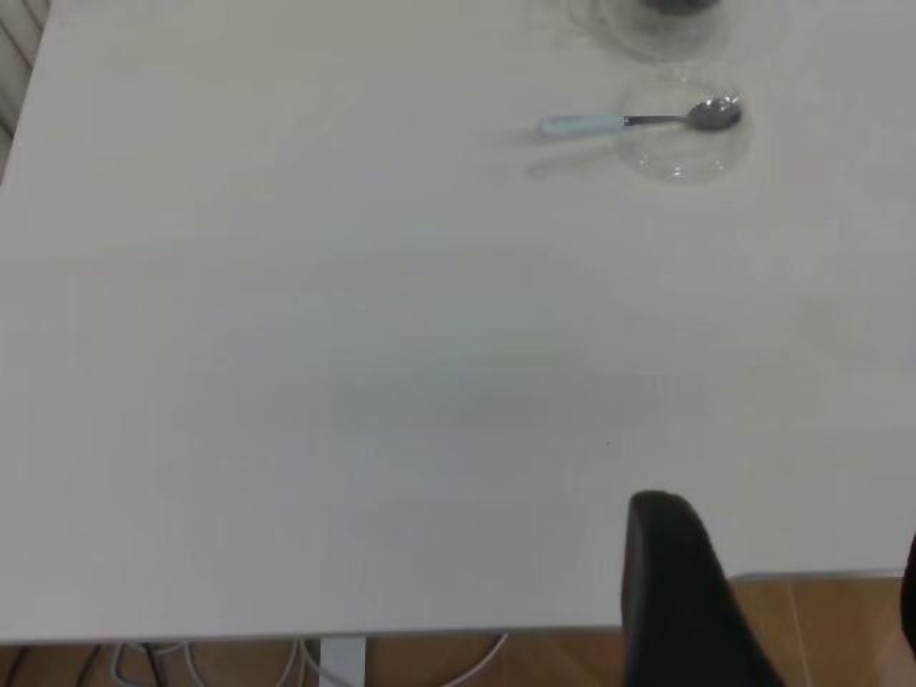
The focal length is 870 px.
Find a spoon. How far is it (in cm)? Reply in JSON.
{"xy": [717, 113], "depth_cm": 57.9}
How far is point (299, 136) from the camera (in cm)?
58.0
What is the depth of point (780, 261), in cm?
53.0
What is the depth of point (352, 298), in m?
0.53
